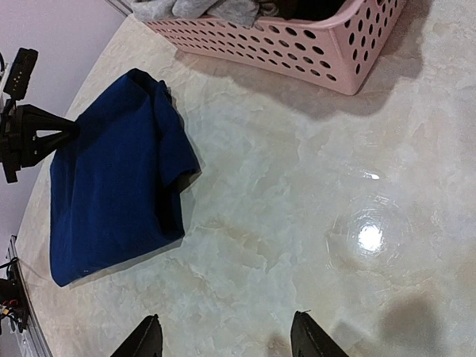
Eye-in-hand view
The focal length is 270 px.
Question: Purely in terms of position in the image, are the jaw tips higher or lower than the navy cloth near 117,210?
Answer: lower

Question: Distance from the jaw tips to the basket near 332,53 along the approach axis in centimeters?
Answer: 10.8 centimeters

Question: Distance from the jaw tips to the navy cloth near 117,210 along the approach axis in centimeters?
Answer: 15.1 centimeters

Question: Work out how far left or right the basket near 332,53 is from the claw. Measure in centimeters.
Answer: 6.9 centimeters to the right

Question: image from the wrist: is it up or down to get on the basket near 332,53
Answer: up

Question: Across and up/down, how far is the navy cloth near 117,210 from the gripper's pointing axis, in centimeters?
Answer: 10.2 centimeters to the left / 3.3 centimeters down

